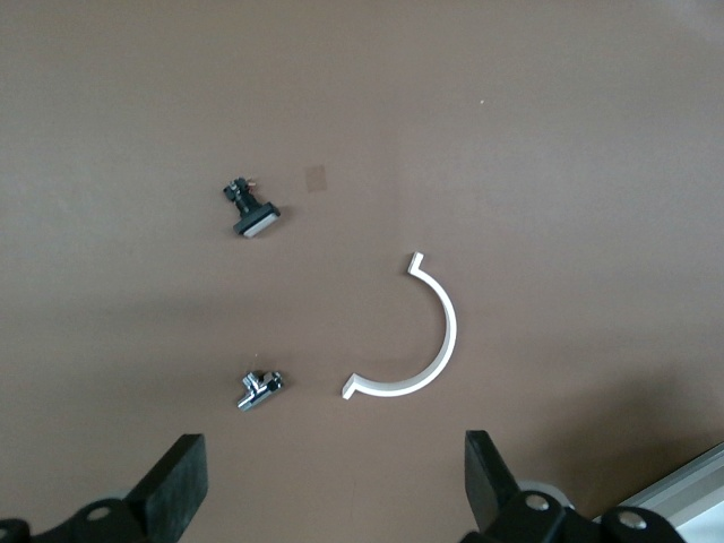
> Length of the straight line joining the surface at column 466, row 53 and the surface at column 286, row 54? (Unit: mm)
210
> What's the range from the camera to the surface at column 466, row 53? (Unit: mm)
512
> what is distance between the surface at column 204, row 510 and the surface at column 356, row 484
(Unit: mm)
196
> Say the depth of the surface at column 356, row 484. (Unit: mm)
555
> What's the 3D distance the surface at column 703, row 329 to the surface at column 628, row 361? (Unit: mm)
103
